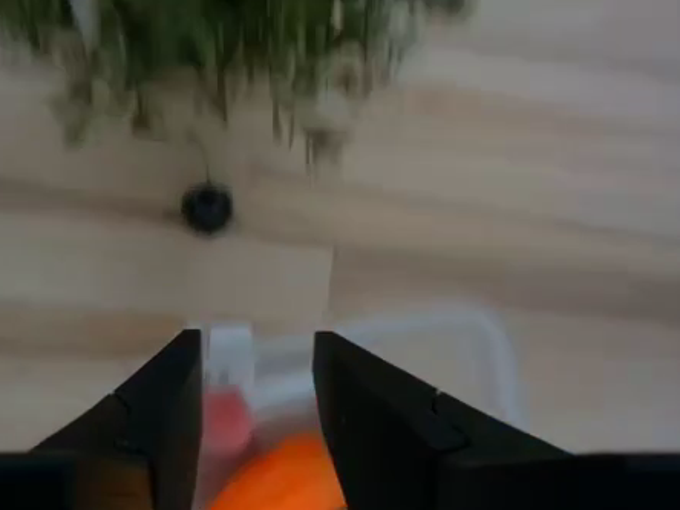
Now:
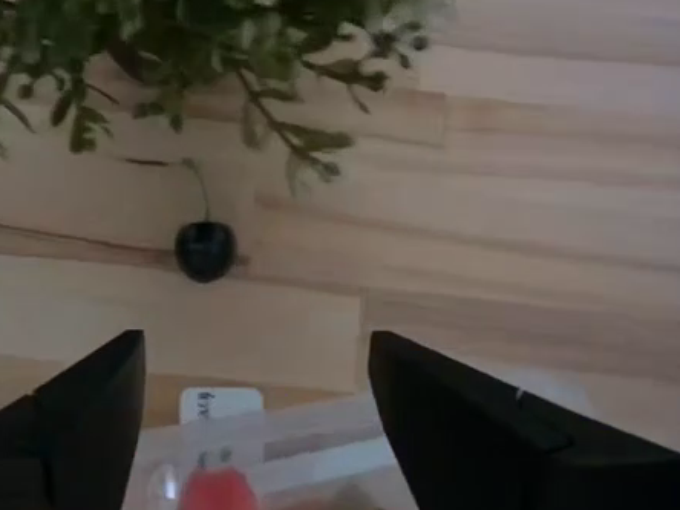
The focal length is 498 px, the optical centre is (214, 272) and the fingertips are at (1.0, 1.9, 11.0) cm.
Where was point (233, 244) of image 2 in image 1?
[231, 206]
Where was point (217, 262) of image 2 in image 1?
[218, 221]
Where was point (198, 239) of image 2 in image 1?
[201, 203]
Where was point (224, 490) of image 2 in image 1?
[225, 408]
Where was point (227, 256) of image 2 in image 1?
[226, 216]
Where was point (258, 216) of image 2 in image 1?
[251, 183]
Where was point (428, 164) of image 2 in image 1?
[390, 139]
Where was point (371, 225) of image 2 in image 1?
[342, 189]
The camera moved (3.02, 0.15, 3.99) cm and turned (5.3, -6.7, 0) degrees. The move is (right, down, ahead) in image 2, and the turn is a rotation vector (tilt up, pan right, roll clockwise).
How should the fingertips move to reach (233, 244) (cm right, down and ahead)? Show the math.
Same point in image 1: (231, 206)
Lens distortion: small
Without the rotation = (231, 206) rotated by (-5.3, 6.7, 0) degrees = (289, 252)
Disparity in x = 289 - 233 = 56 px
Pixels from centre = 289 - 214 = 75 px
Depth = (focal length × move right - pixels from centre × move ahead) / disparity = (498 × 3.02 - 75 × 3.99) / 56 = (1503.96 - 299.25) / 56 = 1204.71 / 56 = 21.5 cm
Right of the camera = (x - centre x) × depth / focal length = (233 - 214) × 21.5 / 498 = 0.8 cm
Down from the camera = (y - centre y) × depth / focal length = (244 - 272) × 21.5 / 498 = -1.2 cm
Offset = (right, down, depth) - fingertips = (0.8, -1.2, 21.5) - (1.0, 1.9, 11.0) = (-0.2, -3.1, 10.5) cm
Between the fingers? no
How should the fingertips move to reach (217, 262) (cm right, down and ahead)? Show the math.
Same point in image 1: (218, 221)
Lens distortion: small
Without the rotation = (218, 221) rotated by (-5.3, 6.7, 0) degrees = (276, 267)
Disparity in x = 276 - 217 = 59 px
Pixels from centre = 276 - 214 = 62 px
Depth = (focal length × move right - pixels from centre × move ahead) / disparity = (498 × 3.02 - 62 × 3.99) / 59 = (1503.96 - 247.38) / 59 = 1256.58 / 59 = 21.3 cm
Right of the camera = (x - centre x) × depth / focal length = (217 - 214) × 21.3 / 498 = 0.1 cm
Down from the camera = (y - centre y) × depth / focal length = (262 - 272) × 21.3 / 498 = -0.4 cm
Offset = (right, down, depth) - fingertips = (0.1, -0.4, 21.3) - (1.0, 1.9, 11.0) = (-0.9, -2.3, 10.3) cm
Between the fingers? no
